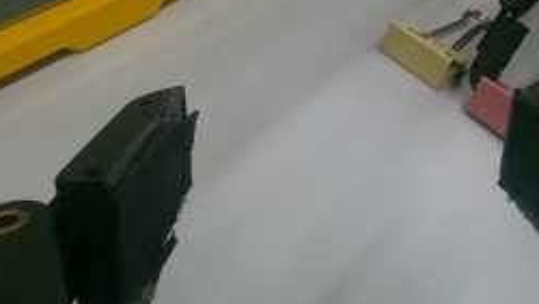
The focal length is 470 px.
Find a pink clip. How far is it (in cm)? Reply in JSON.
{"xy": [490, 95], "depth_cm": 23.6}
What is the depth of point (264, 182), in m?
0.213
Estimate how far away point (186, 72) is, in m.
0.257
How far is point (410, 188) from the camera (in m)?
0.215
